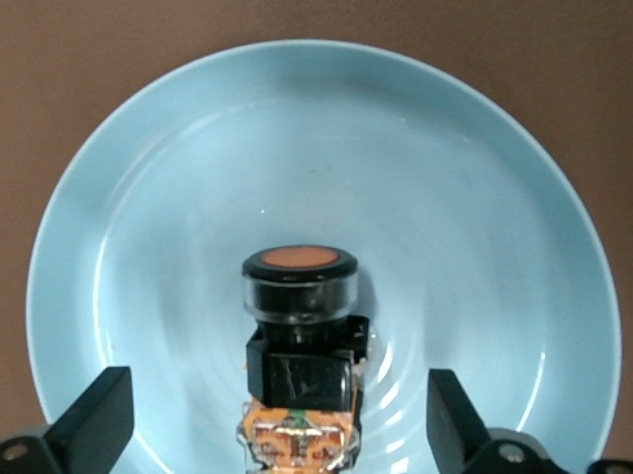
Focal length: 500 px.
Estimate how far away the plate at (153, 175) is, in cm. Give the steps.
Real size ~ 18.2 cm
Opposite edges: (29, 275), (610, 275)
Apparent size = 610 - 29 = 581 px
Distance = focal length * real size / apparent size = 500 * 18.2 / 581 = 15.7 cm
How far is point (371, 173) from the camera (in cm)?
16.1
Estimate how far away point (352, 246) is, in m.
0.17
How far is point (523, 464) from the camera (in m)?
0.10
